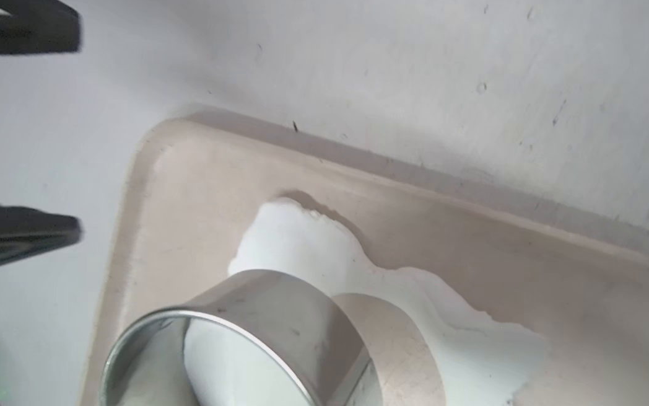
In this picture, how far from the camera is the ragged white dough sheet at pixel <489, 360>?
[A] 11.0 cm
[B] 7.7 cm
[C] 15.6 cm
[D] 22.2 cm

C

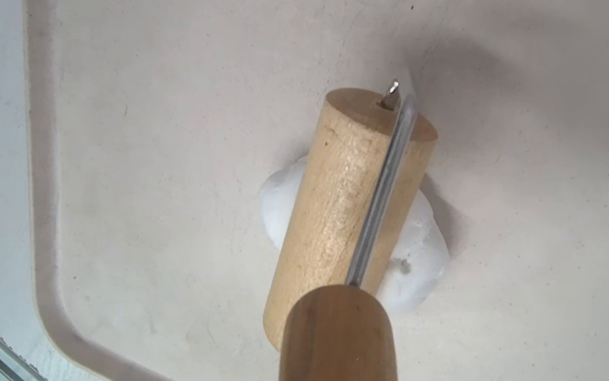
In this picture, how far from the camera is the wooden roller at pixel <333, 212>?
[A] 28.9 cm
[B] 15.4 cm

B

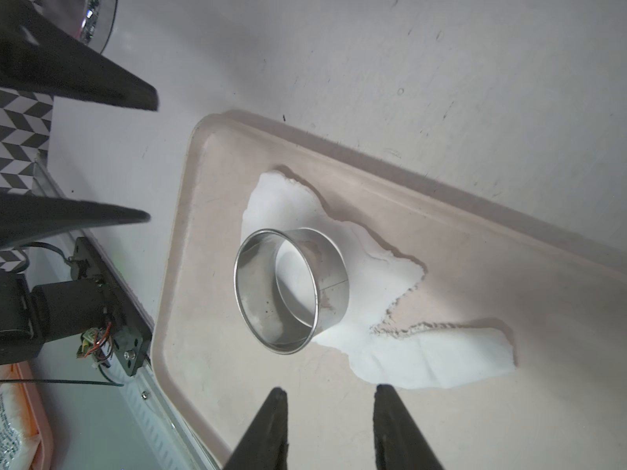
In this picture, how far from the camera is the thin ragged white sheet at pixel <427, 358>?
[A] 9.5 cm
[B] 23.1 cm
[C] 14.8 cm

C

